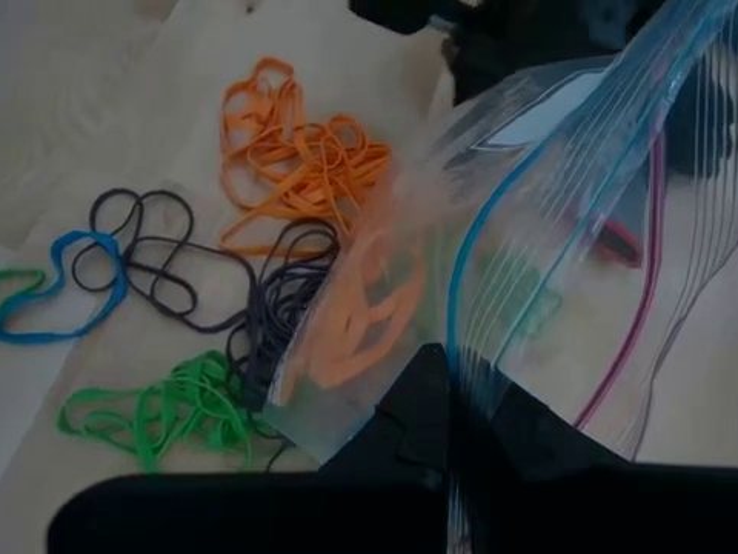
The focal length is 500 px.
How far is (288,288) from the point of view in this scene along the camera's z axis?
11.34 inches

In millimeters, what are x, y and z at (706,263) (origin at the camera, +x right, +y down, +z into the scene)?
(285, -11, 403)

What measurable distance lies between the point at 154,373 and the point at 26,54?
7.39 inches

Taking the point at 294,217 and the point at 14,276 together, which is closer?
the point at 14,276

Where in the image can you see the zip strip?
(472, 314)

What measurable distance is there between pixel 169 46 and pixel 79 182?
0.101m

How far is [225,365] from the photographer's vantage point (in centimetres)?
26.6

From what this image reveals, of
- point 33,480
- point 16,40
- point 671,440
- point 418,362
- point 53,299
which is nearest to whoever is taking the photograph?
point 418,362

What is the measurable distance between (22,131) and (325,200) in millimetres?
161

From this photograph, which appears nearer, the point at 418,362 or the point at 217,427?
the point at 418,362

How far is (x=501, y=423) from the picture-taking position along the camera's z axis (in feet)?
0.219

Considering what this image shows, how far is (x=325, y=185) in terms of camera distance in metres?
0.303

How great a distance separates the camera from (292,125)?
316mm

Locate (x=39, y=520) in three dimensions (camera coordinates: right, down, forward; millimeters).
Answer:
(-147, 109, 229)

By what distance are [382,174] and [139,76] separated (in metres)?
0.152

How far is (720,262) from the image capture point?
0.408 m

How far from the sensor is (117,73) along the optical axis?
29.3cm

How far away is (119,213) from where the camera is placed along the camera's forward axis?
0.273 meters
